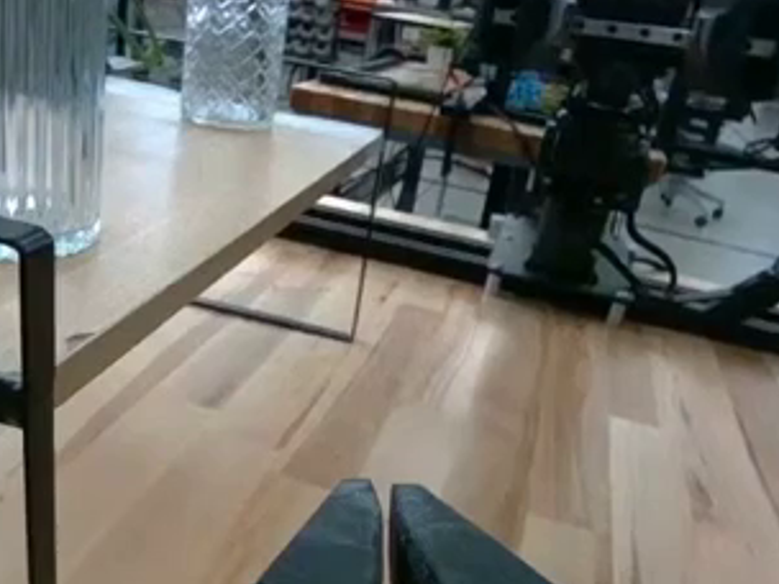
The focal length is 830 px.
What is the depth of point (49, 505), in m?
0.20
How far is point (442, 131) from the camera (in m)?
1.74
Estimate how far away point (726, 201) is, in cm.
354.7
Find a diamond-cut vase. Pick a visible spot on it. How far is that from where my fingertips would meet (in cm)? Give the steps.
Where the fingertips would meet: pixel (392, 528), depth ~ 11.0 cm
Diamond-cut vase: pixel (244, 29), depth ~ 45.1 cm
Forward = object depth - fingertip depth = 45.1 - 11.0 = 34.1 cm
Right of the fingertips ~ -4.9 cm
Down from the fingertips ~ -21.2 cm
Distance = sqrt(forward**2 + right**2 + down**2) = sqrt(34.1**2 + (-4.9)**2 + (-21.2)**2) = 40.5 cm
